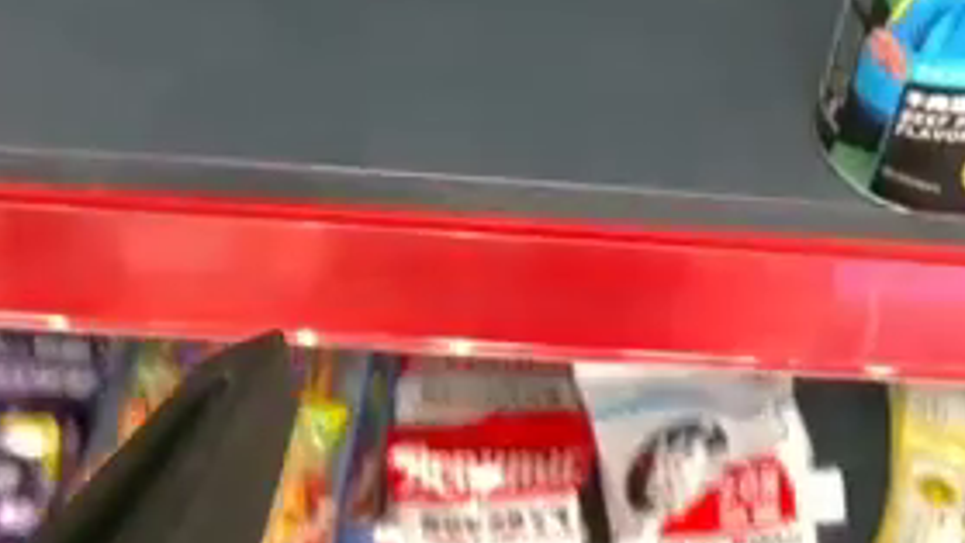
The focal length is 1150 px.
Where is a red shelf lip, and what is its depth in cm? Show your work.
Location: (575, 257)
Opposite edges: (638, 359), (646, 234)
Apparent span = sqrt((646 - 638)**2 + (359 - 234)**2) = 125 px
Actual span ~ 3.6 cm
Distance from the camera = focal length * actual span / apparent span = 1150 * 3.6 / 125 = 33.1 cm
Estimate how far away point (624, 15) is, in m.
0.35
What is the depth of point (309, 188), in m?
0.31
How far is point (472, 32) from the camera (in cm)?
34.4
